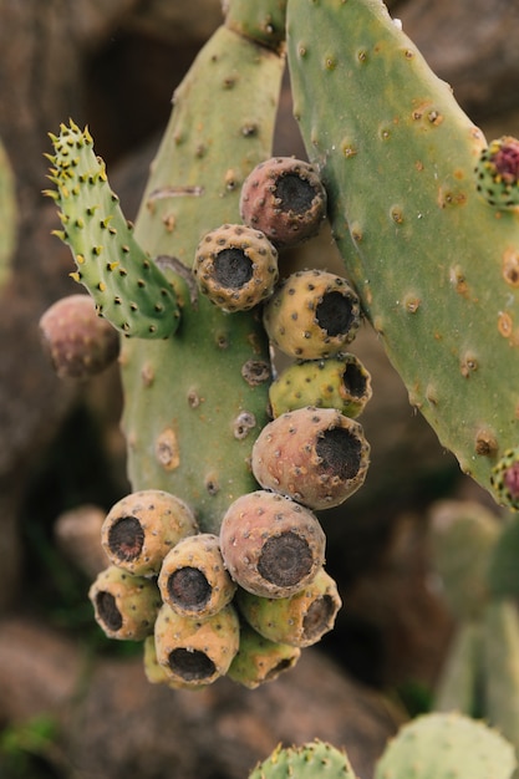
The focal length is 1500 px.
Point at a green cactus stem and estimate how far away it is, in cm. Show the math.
Pixel: (210, 344)
Opposite edges: (203, 530), (222, 30)
Apparent size = sqrt((222 - 203)**2 + (530 - 30)**2) = 500 px
True size ~ 24.0 cm
Depth = focal length * true size / apparent size = 1500 * 24.0 / 500 = 72.0 cm
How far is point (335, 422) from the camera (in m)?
0.63
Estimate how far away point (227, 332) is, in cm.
70.0
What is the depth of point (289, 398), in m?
0.66
